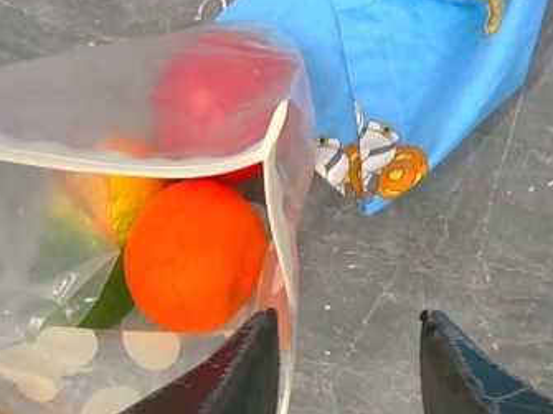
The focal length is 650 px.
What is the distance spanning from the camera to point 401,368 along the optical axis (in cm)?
35.3

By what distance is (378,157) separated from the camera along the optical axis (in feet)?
1.18

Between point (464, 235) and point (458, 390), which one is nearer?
point (458, 390)

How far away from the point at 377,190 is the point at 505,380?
26.1 cm

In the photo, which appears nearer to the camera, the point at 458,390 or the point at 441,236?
the point at 458,390

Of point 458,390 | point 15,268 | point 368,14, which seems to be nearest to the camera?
point 458,390

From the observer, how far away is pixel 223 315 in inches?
12.72

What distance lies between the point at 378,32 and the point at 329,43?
3.0cm

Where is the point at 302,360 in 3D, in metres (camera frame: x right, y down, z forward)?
(0.016, 0.088, 0.366)

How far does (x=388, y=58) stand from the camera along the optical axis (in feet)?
1.23

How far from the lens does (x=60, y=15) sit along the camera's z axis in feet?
1.40

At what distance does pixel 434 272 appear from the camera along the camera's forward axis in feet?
1.17

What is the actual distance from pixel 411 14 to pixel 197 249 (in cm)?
18.6

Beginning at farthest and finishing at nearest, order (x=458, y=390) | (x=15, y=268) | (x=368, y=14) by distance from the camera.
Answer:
(x=15, y=268)
(x=368, y=14)
(x=458, y=390)

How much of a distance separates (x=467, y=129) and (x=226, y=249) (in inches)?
5.56

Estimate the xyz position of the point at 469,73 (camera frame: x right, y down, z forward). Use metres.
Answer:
(0.101, -0.070, 0.330)

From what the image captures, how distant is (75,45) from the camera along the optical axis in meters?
0.42

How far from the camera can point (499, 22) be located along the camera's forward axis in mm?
319

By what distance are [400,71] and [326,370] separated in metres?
0.18

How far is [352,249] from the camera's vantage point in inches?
14.50

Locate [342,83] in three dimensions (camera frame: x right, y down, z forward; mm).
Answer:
(39, -72, 379)
